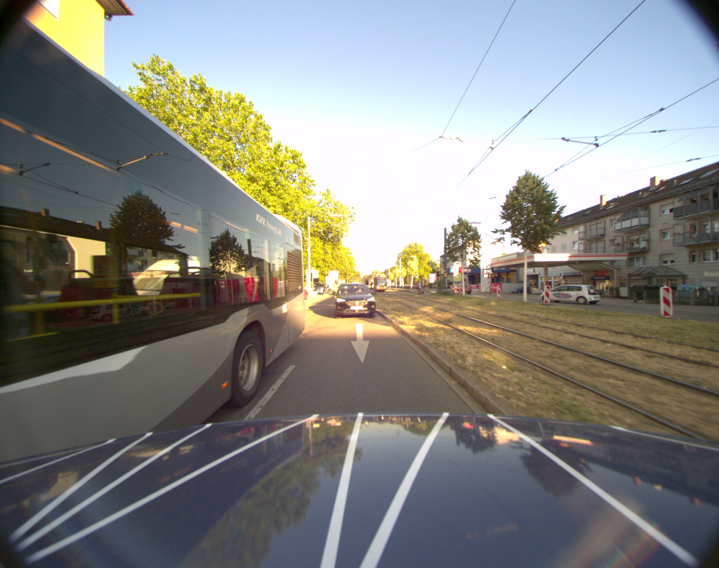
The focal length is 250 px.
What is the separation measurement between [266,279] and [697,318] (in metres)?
19.8

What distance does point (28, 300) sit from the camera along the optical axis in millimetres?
2355

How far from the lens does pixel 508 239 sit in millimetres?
16956

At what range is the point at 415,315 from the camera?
12.8m

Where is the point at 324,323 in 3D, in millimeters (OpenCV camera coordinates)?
(-1571, 1592, 10987)

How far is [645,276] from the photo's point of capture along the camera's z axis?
96.2ft

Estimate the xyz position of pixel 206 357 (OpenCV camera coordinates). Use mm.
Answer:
(-1513, 691, 2476)

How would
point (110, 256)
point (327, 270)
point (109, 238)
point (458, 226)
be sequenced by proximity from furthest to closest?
point (327, 270) → point (458, 226) → point (110, 256) → point (109, 238)

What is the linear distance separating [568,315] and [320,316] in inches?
479

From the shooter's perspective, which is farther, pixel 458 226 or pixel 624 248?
pixel 624 248

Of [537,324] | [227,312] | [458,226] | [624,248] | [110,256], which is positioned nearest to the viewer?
[227,312]

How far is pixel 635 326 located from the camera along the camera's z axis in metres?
8.79

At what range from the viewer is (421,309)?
15.9 meters

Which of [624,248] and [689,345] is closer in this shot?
[689,345]

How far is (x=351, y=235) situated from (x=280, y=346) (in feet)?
113

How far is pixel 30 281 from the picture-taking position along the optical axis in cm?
235

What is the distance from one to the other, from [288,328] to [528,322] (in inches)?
399

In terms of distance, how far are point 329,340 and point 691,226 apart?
139ft

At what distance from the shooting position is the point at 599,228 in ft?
126

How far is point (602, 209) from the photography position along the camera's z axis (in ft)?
133

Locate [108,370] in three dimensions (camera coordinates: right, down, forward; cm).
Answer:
(-150, 49, 150)

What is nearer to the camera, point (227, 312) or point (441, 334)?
point (227, 312)

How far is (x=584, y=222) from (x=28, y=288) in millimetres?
55043
